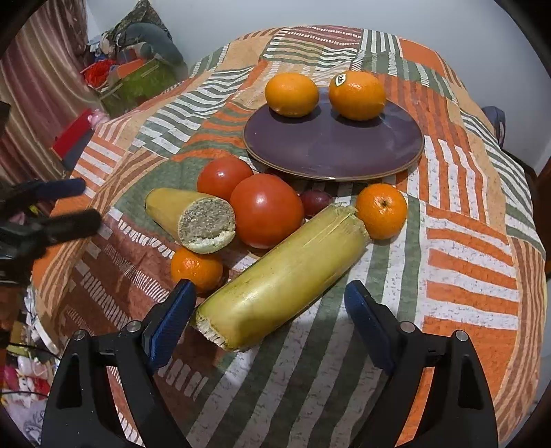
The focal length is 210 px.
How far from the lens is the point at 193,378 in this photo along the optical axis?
3.52 inches

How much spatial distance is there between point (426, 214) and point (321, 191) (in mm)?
88

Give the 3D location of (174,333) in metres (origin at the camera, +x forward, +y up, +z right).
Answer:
(0.078, -0.046, -0.041)

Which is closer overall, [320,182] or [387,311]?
[387,311]

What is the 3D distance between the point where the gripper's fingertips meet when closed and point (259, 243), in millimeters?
28

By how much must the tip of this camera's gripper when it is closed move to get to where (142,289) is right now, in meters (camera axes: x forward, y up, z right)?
(0.004, -0.008, -0.095)

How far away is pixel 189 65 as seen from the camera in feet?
3.730

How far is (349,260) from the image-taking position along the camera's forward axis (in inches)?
4.47

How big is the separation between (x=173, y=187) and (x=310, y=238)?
0.167 m

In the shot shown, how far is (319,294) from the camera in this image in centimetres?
11.4

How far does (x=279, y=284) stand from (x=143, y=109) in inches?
16.94

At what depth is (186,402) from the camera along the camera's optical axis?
0.081 meters

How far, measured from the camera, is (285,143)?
0.203 metres

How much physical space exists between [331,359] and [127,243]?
197 millimetres

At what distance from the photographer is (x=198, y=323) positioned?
0.099 metres

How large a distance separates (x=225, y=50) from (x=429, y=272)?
594 mm

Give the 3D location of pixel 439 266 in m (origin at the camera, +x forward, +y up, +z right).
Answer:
(0.109, -0.026, 0.116)

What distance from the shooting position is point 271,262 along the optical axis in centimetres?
10.9

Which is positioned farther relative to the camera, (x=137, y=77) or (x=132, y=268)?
(x=137, y=77)

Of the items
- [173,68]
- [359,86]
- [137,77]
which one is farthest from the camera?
[173,68]

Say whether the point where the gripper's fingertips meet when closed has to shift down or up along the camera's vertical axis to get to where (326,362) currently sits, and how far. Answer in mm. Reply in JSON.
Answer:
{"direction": "down", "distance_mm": 36}

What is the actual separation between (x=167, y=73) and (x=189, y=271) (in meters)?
1.667

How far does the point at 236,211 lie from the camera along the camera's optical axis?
128mm

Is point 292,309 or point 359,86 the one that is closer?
point 292,309

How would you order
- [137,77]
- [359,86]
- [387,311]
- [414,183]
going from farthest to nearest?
[137,77]
[359,86]
[414,183]
[387,311]

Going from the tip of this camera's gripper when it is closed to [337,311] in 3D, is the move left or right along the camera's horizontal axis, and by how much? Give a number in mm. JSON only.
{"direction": "right", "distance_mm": 38}

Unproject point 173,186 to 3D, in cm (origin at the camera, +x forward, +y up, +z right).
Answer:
(21.1, 4.6, -10.4)
